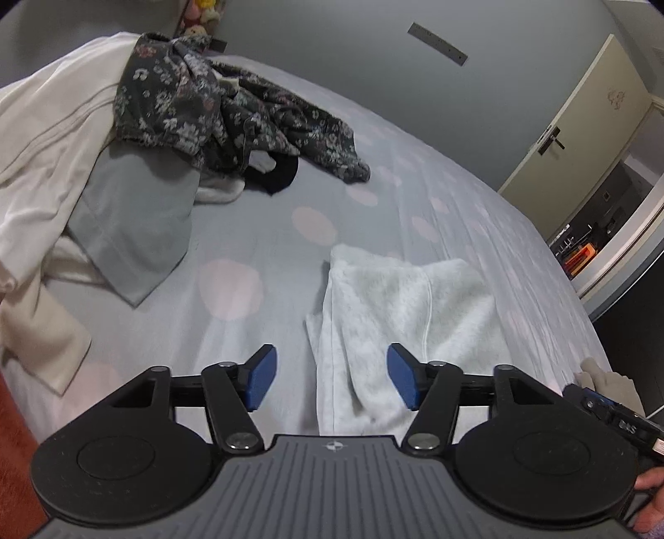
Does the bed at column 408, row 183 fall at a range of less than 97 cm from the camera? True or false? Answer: true
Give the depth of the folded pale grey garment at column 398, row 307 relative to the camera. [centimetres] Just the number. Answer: 28.3
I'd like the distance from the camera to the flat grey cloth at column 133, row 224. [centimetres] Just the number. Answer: 23.2
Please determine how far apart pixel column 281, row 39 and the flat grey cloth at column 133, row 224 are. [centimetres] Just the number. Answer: 204.7
